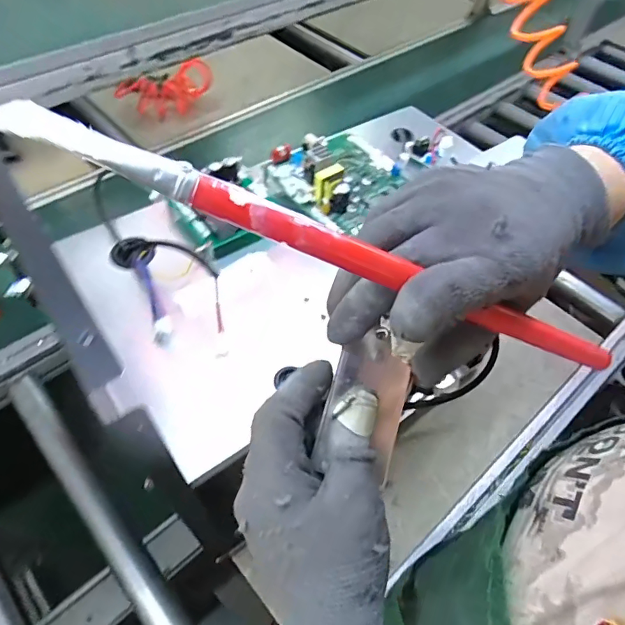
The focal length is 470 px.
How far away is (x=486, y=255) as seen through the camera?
0.199 m

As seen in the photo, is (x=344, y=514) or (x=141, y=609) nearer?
(x=344, y=514)

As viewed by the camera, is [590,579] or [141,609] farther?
[141,609]

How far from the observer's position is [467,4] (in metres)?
1.523

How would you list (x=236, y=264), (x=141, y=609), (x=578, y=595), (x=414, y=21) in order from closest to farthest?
1. (x=578, y=595)
2. (x=236, y=264)
3. (x=141, y=609)
4. (x=414, y=21)

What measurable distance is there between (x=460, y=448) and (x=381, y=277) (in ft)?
2.003

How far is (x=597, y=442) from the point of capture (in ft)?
0.880

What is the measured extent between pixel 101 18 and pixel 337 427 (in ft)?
2.992

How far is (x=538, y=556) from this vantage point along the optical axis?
0.237 m

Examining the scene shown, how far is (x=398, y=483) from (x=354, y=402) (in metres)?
0.488

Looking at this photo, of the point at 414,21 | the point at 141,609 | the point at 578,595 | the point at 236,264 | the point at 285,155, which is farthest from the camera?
the point at 414,21

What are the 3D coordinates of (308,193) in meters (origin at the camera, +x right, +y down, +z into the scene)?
(-0.004, -0.126, 0.500)

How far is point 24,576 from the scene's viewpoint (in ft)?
3.811

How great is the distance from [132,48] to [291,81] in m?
0.853

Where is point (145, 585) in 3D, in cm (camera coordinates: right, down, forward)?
(-21.4, 35.1, 60.9)

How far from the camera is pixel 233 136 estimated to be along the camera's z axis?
47.39 inches

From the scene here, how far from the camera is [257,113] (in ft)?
3.845

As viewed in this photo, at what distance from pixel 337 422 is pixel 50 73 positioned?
0.578 m

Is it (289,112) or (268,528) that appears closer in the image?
(268,528)

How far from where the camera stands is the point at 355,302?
23.6 centimetres

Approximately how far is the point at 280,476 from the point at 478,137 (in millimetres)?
1208

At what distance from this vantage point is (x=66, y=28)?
837 mm

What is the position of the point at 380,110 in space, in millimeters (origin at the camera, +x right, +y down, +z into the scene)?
(203, -598, 1396)
